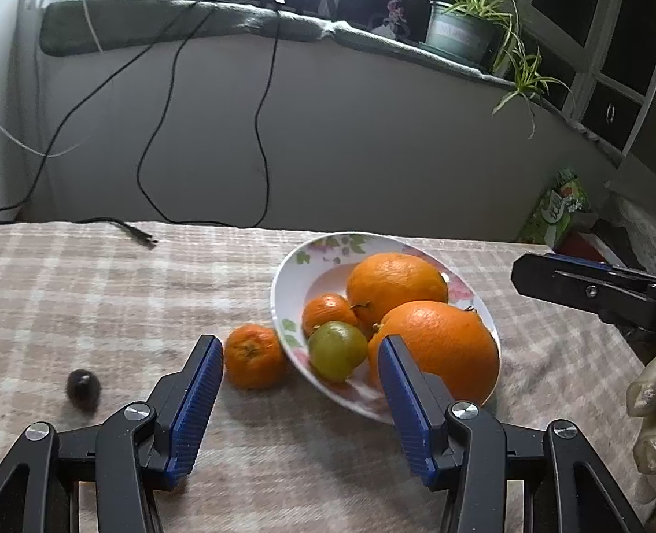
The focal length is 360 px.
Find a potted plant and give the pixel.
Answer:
(461, 29)

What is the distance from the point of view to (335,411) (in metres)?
0.215

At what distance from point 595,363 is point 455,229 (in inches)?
22.30

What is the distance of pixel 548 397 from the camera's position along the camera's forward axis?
26.4 centimetres

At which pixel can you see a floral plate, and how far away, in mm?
(294, 266), 262 mm

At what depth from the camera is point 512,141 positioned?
27.71 inches

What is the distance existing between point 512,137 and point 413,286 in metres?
0.669

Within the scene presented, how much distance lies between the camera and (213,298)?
25.6cm

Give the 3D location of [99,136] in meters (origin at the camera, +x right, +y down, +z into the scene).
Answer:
(-0.346, -0.196, 0.434)

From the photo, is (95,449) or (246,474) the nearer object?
(95,449)

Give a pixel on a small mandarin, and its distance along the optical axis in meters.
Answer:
(328, 312), 0.220 meters

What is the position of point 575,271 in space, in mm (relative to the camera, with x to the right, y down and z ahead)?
(104, 3, 123)

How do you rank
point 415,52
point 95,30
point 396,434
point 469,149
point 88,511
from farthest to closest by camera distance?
point 469,149 → point 415,52 → point 95,30 → point 396,434 → point 88,511

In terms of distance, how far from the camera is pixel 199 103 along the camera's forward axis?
462mm

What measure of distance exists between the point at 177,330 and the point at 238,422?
78mm

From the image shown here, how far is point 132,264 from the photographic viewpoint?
0.255m

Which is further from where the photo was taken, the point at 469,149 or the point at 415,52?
the point at 469,149

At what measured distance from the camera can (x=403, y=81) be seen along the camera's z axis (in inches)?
21.20

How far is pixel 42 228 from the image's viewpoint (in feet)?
0.806

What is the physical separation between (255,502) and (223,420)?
5.4cm

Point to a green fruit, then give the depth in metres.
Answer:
(337,350), 0.191 metres

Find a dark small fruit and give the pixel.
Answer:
(84, 388)

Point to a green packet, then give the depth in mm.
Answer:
(560, 208), 811 mm
